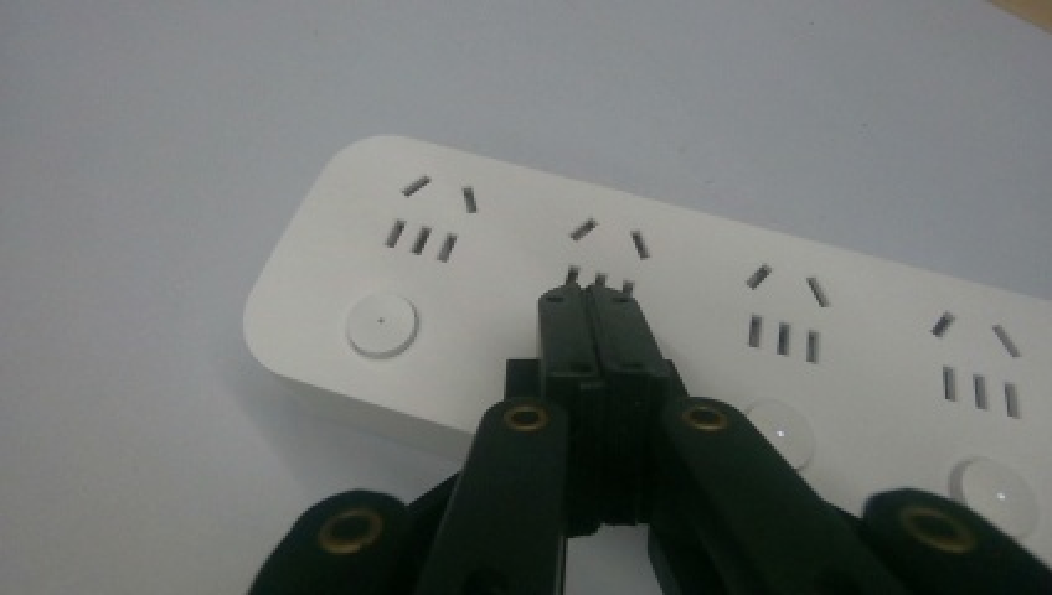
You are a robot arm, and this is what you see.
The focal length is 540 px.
Prompt: Which way, leftward or rightward in the camera's view, must the power strip be slid to knock into the round button located at (380,318)?
Response: leftward

Prompt: Where should a robot be, left or right of the power strip, to push it away from the side edge of the picture it's nearest?
Response: right

